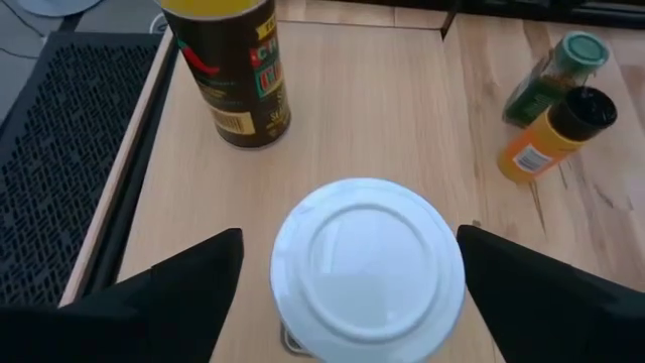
[request] gap between jaw tips and the white lid?
a. 2.3 inches
b. 1.4 inches
[reply] b. 1.4 inches
